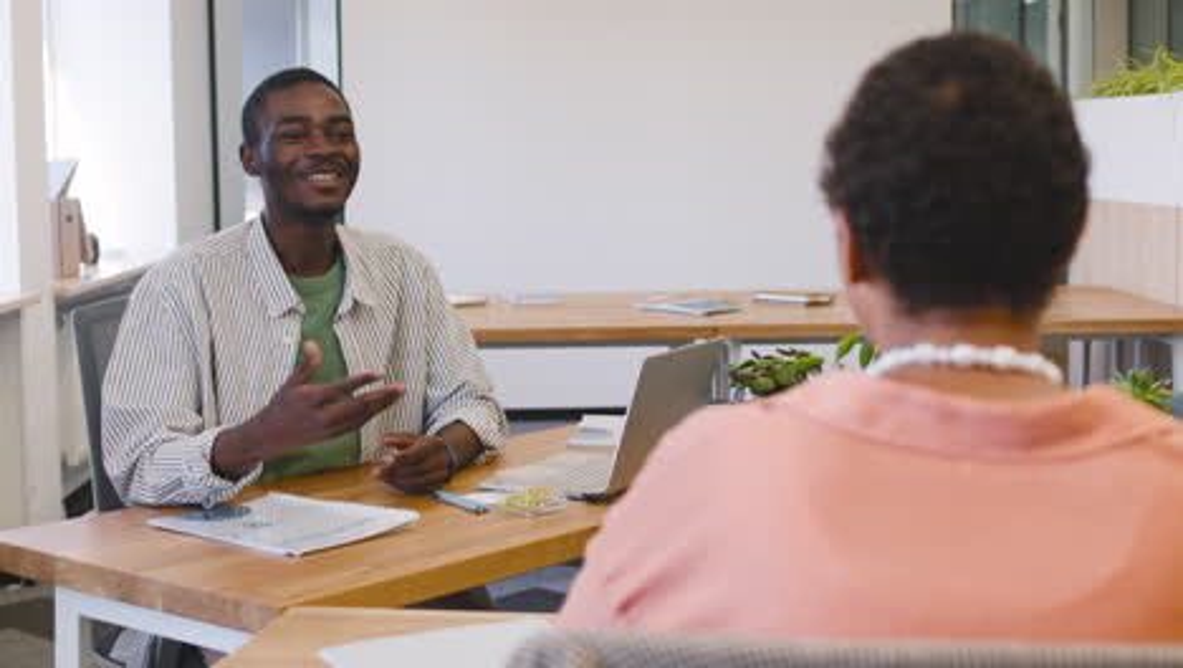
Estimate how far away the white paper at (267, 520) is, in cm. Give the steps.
Opposite edges: (149, 525), (418, 515)
True size ≈ 37.6 cm
Size in the image = √((418 − 149)² + (525 − 515)²) = 269 px
Focal length ≈ 1600 px
Distance = focal length × true size ÷ size in the image = 1600 × 37.6 ÷ 269 = 223.6 cm
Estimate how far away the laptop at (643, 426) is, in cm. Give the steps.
Opposite edges: (523, 490), (722, 339)
True size ≈ 38.7 cm
Size in the image = √((722 − 523)² + (490 − 339)²) = 250 px
Distance = focal length × true size ÷ size in the image = 1600 × 38.7 ÷ 250 = 247.7 cm
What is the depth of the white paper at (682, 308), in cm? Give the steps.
Opposite edges: (638, 307), (740, 307)
True size ≈ 32.9 cm
Size in the image = 740 − 638 = 102 px
Distance = focal length × true size ÷ size in the image = 1600 × 32.9 ÷ 102 = 516.1 cm
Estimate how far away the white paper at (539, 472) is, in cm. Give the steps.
Opposite edges: (481, 482), (606, 486)
True size ≈ 20.7 cm
Size in the image = √((606 − 481)² + (486 − 482)²) = 125 px
Distance = focal length × true size ÷ size in the image = 1600 × 20.7 ÷ 125 = 265.0 cm
